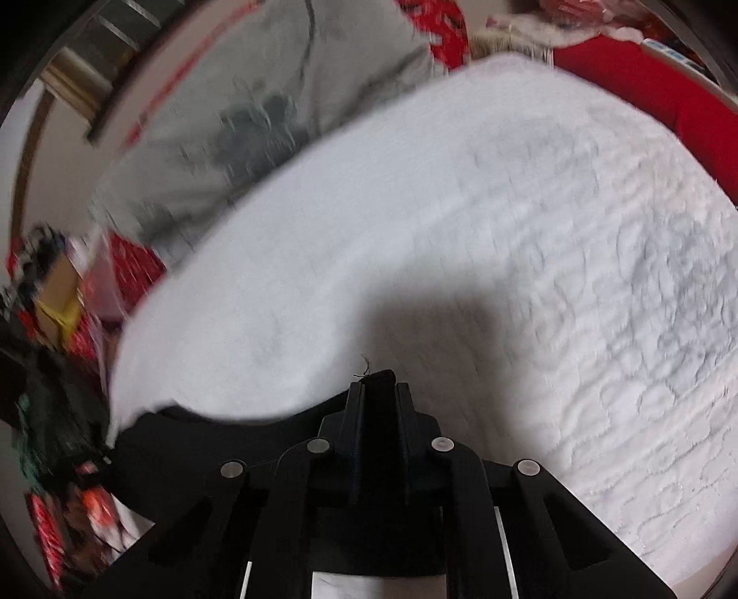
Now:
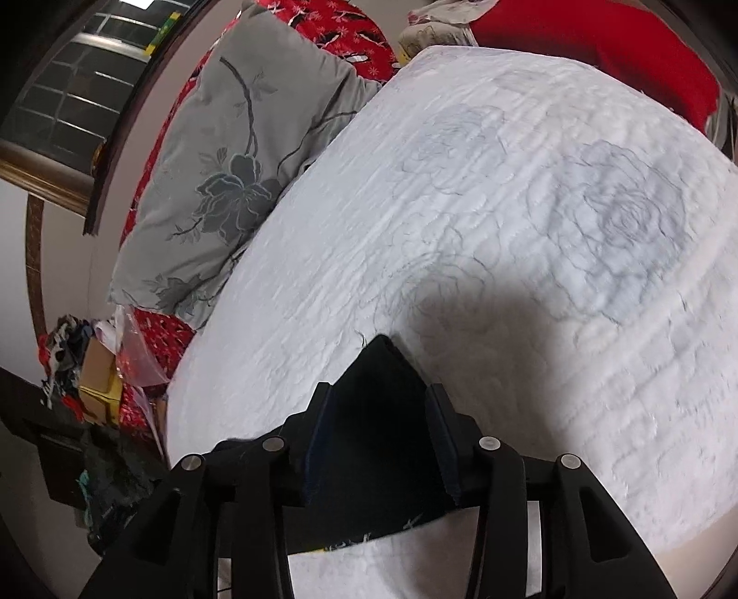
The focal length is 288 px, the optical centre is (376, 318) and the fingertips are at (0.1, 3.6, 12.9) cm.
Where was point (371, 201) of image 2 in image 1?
[430, 182]
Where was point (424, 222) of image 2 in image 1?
[497, 225]
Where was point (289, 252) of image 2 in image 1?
[305, 213]
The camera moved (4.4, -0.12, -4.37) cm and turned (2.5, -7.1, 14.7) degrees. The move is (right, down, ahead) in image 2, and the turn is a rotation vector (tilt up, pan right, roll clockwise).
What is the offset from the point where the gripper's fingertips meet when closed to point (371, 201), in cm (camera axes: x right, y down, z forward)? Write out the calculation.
Same point in image 1: (430, 182)
Lens distortion: small
Corrected for the turn = (430, 182) rotated by (-2.5, 7.1, -14.7) degrees = (431, 180)
Parallax in x = 431 − 371 = 60 px
Pixels from centre = 431 − 376 = 55 px
Depth = (focal length × move right − pixels from centre × move ahead) / parallax = (288 × 4.4 − 55 × (-4.37)) / 60 = (1267.2 − (-240.35)) / 60 = 1507.55 / 60 = 25.1 cm
Right of the camera ≈ -0.5 cm
Down from the camera ≈ -10.9 cm
Offset = (right, down, depth) − fingertips = (-0.5, -10.9, 25.1) − (0.1, 3.6, 12.9) = (-0.6, -14.5, 12.2) cm
Between the fingers? no
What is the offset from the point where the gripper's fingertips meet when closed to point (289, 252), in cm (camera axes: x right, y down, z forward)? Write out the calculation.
Same point in image 1: (305, 213)
Lens distortion: small
Corrected for the turn = (305, 213) rotated by (-2.5, 7.1, -14.7) degrees = (321, 246)
Parallax in x = 321 − 289 = 32 px
Pixels from centre = 321 − 376 = -55 px
Depth = (focal length × move right − pixels from centre × move ahead) / parallax = (288 × 4.4 − (-55) × (-4.37)) / 32 = (1267.2 − 240.35) / 32 = 1026.85 / 32 = 32.1 cm
Right of the camera ≈ -10.3 cm
Down from the camera ≈ -7.7 cm
Offset = (right, down, depth) − fingertips = (-10.3, -7.7, 32.1) − (0.1, 3.6, 12.9) = (-10.4, -11.3, 19.2) cm
Between the fingers? no
